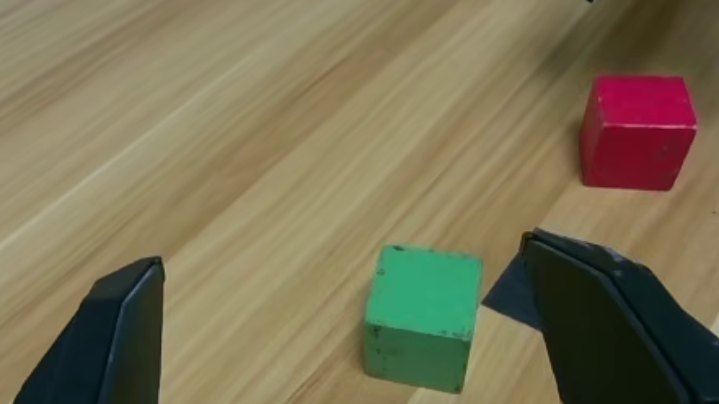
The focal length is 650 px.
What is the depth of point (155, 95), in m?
0.418
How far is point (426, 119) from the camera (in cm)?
36.9
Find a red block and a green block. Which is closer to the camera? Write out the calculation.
Red block: at (641, 119), depth ≈ 29.0 cm
Green block: at (419, 323), depth ≈ 23.2 cm
Compare the depths: 23.2 < 29.0
Closer to the camera: green block
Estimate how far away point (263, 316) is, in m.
0.290
